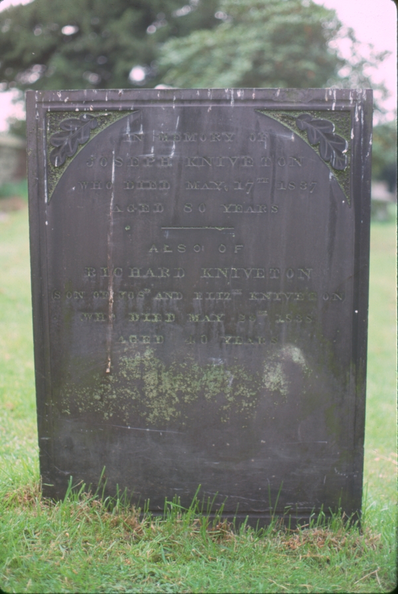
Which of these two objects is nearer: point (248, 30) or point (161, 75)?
point (248, 30)

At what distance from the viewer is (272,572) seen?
2.37 m

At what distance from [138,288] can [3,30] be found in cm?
1568

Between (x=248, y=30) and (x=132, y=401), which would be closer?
(x=132, y=401)

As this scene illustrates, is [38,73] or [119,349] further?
[38,73]

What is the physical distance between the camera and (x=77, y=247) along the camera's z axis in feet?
9.12

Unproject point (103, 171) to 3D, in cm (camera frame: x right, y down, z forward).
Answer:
(-57, -75, 274)

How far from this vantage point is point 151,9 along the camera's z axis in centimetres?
1370

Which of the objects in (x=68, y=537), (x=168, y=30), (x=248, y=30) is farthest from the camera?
(x=168, y=30)

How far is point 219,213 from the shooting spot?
274 cm

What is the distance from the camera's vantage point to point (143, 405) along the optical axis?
9.26 feet

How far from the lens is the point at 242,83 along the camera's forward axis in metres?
11.5

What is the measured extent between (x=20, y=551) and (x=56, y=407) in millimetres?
791

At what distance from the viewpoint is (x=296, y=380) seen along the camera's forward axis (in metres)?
2.77

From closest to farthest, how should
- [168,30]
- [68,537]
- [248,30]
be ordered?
[68,537] → [248,30] → [168,30]

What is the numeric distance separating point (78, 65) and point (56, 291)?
1509 cm

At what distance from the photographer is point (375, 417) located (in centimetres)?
468

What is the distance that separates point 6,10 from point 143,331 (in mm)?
15467

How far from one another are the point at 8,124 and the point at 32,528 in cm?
2081

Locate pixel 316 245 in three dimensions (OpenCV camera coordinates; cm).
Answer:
(70, -30, 272)

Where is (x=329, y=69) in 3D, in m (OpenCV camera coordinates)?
(3.34, -5.83, 11.72)

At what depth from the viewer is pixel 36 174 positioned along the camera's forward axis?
108 inches

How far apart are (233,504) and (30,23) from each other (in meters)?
15.5
